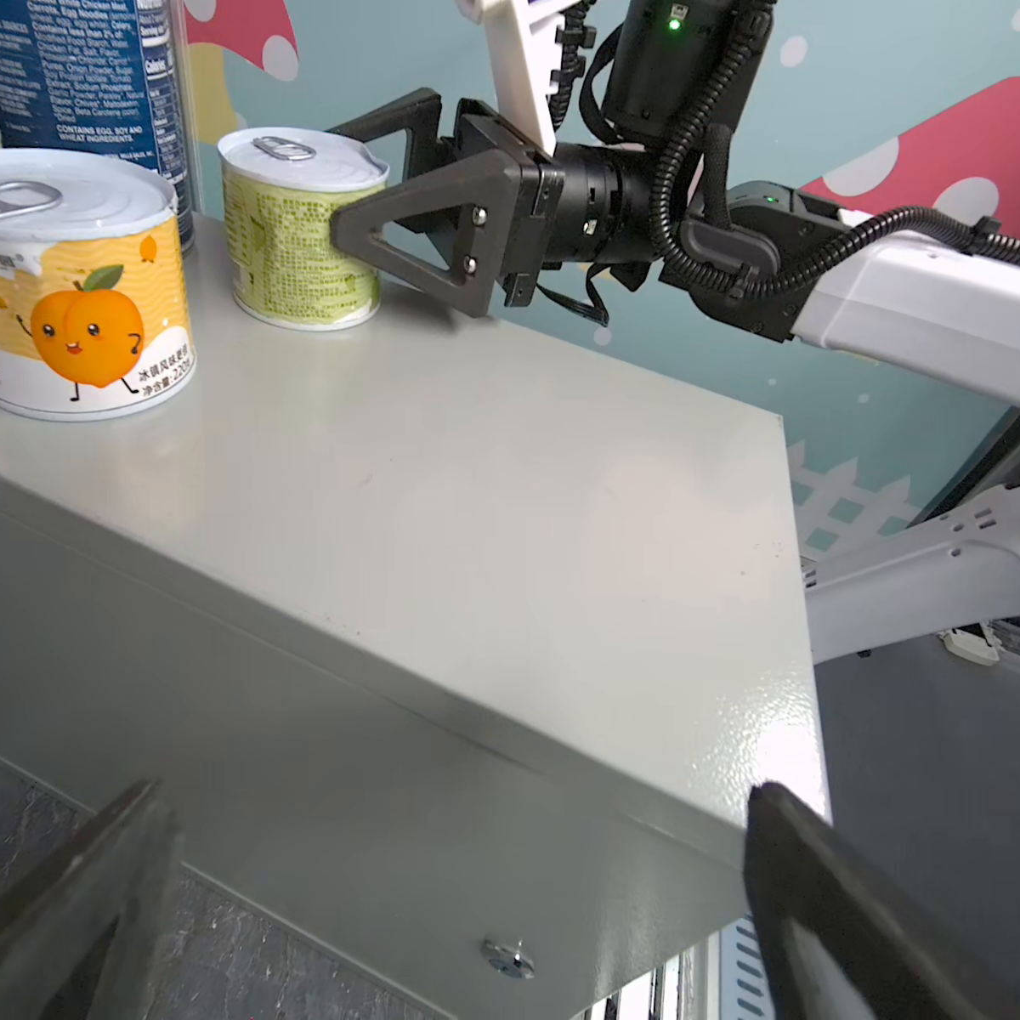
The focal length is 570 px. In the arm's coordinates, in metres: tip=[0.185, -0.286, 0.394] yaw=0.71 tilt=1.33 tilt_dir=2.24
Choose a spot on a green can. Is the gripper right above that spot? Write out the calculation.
Green can: pixel (294, 175)
Going straight down, the gripper lands at: (424, 901)
Gap right in the image ≈ -0.069 m
Gap up in the image ≈ 0.222 m
Image right, in the arm's axes = (cos(yaw), sin(yaw)) = (cos(0.71), sin(0.71)) = (0.758, 0.652)
Image up, in the arm's axes = (-sin(yaw), cos(yaw)) = (-0.652, 0.758)
Move = gap right * image right + gap up * image up = -0.069 * (0.758, 0.652) + 0.222 * (-0.652, 0.758) = (-0.197, 0.123) m
Target = tip + move = (0.185, -0.286) + (-0.197, 0.123) = (-0.012, -0.163) m
Distance to move = sqrt((-0.197)^2 + 0.123^2) = 0.232 m
Lined up (within 0.02 m)? 0.232 >= 0.02, so no
